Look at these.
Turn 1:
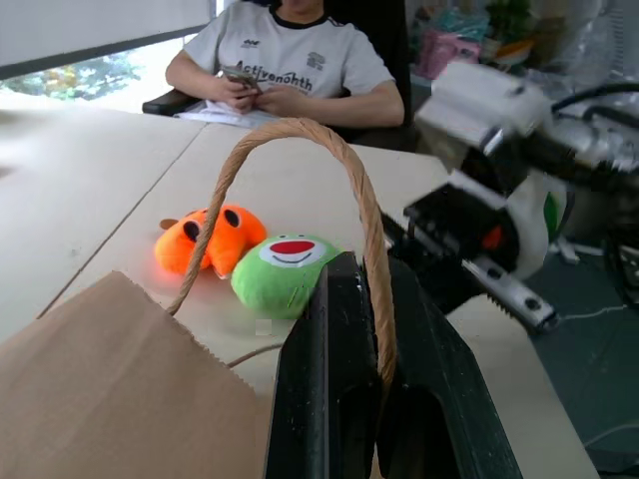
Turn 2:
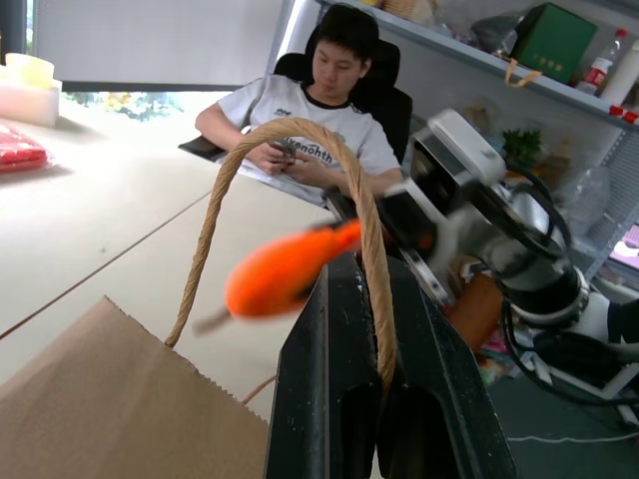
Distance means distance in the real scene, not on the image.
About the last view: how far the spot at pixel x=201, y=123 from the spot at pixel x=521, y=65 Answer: 39.8 inches
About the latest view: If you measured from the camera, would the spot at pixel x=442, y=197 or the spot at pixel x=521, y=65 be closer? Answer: the spot at pixel x=442, y=197
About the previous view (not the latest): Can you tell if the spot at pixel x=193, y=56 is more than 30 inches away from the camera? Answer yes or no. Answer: yes
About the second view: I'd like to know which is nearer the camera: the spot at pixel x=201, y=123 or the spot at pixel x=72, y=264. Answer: the spot at pixel x=72, y=264
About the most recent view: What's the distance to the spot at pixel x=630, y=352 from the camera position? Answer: 12.9 inches
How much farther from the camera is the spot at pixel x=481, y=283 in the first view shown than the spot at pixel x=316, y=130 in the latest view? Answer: 3.7 inches
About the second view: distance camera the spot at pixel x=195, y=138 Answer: 43.0 inches
